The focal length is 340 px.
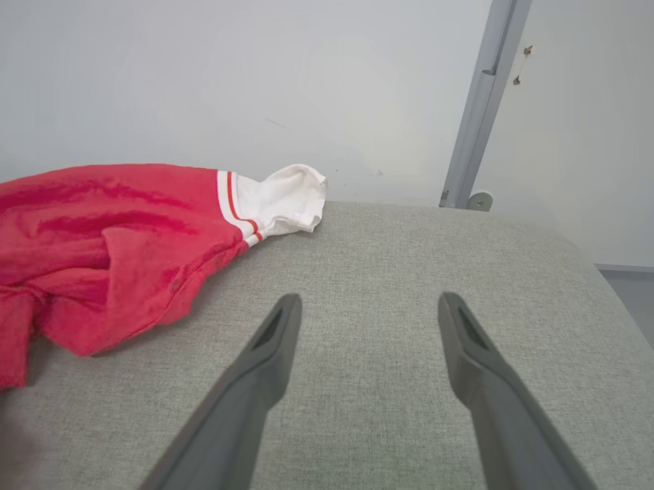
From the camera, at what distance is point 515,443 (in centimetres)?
5.9

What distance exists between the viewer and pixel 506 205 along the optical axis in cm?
59.7

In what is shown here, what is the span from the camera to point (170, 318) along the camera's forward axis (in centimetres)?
21.9

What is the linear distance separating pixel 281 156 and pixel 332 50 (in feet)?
0.518

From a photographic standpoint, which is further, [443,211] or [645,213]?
[645,213]

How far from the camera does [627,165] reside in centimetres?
52.8

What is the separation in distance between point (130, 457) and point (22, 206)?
214mm

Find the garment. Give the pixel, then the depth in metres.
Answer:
(62, 238), 0.260 metres

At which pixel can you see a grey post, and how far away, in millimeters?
[481, 102], 482 millimeters

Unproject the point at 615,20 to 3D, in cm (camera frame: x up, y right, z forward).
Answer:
(30.1, 38.2, 39.4)

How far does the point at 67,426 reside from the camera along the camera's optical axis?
0.617ft

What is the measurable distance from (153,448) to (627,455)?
0.266 metres

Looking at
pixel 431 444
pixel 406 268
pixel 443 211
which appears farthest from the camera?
pixel 443 211

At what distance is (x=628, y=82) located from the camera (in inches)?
17.44

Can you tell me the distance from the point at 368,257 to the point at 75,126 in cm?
45.3

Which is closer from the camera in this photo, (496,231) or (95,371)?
(95,371)

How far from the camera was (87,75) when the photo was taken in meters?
0.430

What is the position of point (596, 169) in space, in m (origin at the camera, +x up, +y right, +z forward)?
(0.133, 0.470, 0.537)

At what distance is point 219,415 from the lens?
2.74 inches
